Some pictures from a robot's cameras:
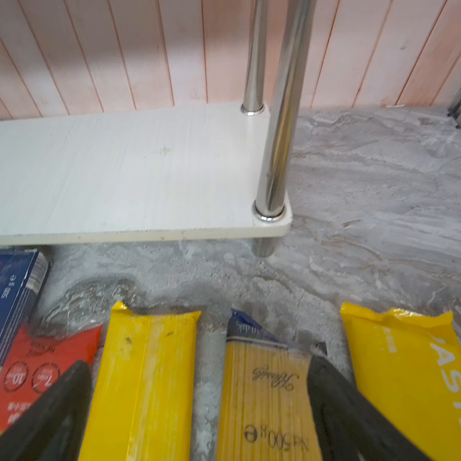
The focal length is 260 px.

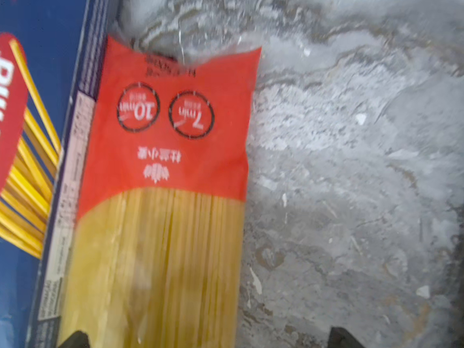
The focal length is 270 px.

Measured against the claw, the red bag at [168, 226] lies left.
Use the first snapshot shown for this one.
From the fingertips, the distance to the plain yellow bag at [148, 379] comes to 14 cm.
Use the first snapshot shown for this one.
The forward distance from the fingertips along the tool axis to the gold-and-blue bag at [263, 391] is 6 cm.
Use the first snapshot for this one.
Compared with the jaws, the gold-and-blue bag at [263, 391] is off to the right.
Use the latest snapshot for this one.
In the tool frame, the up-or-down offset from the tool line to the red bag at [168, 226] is 2 cm up.
